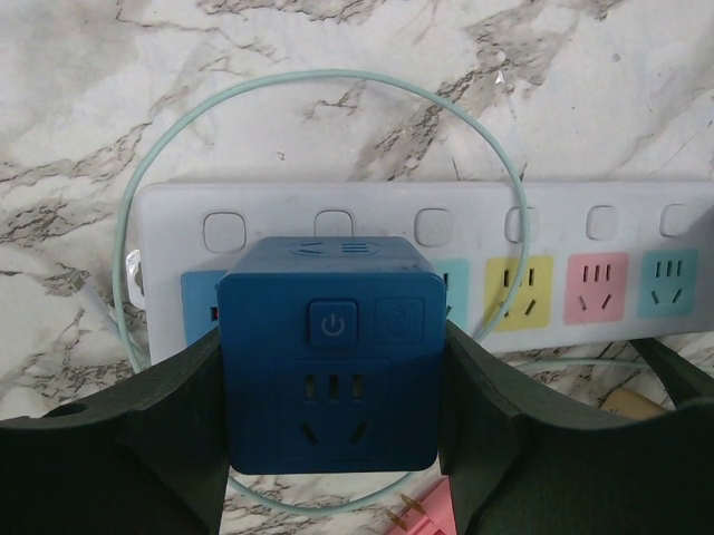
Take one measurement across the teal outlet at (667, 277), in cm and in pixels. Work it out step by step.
Actual span ≈ 3.4 cm
Opposite edges: (665, 317), (670, 250)
Span in the image = sqrt((670 - 665)^2 + (317 - 250)^2) = 67 px
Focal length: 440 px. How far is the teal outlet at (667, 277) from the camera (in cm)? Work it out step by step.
Depth = focal length * actual span / span in the image = 440 * 3.4 / 67 = 22.3 cm
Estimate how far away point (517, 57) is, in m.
0.209
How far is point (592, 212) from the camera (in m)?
0.199
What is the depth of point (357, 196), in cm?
17.7
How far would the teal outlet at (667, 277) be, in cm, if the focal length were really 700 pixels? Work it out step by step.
Depth = focal length * actual span / span in the image = 700 * 3.4 / 67 = 35.5 cm
